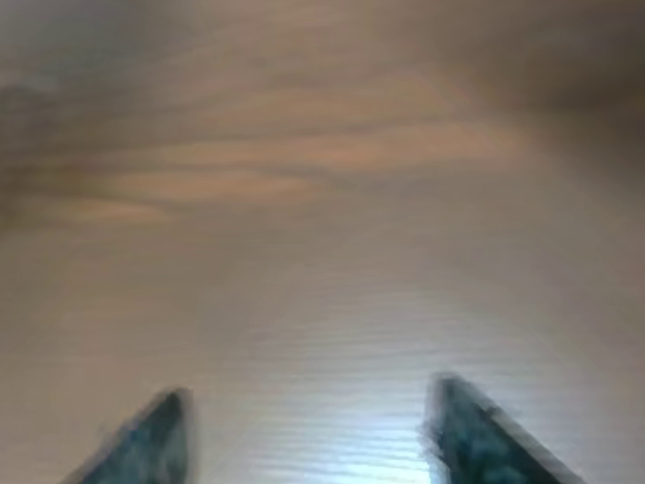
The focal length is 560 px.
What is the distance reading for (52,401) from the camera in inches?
12.69

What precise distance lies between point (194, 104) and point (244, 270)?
9.4cm

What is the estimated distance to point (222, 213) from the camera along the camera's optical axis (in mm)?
288

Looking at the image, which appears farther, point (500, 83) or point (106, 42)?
point (106, 42)

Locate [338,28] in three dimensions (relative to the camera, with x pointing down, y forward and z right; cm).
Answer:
(-10.3, 27.0, 0.7)

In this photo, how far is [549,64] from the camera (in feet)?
0.774

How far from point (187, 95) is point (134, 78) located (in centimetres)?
3.9

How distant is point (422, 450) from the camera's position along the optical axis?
247 millimetres

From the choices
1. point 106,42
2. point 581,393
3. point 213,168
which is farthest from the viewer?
point 106,42

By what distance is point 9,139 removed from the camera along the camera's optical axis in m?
0.344

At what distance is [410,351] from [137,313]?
5.91 inches

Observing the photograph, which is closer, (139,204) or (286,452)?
(286,452)

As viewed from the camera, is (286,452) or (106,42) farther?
(106,42)

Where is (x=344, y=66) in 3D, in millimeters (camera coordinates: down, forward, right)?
(-84, 268, 11)

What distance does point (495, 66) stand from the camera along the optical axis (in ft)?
0.799

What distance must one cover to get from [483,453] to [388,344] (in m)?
0.168

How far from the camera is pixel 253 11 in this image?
286 millimetres

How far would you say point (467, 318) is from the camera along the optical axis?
0.243m

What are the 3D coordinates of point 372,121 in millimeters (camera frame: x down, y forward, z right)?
(-56, 262, 23)

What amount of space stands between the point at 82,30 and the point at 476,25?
0.744ft

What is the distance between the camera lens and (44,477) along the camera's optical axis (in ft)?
1.057

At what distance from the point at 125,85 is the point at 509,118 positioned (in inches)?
8.16

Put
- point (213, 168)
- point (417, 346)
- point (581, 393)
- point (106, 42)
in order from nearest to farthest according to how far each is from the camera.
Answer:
1. point (581, 393)
2. point (417, 346)
3. point (213, 168)
4. point (106, 42)
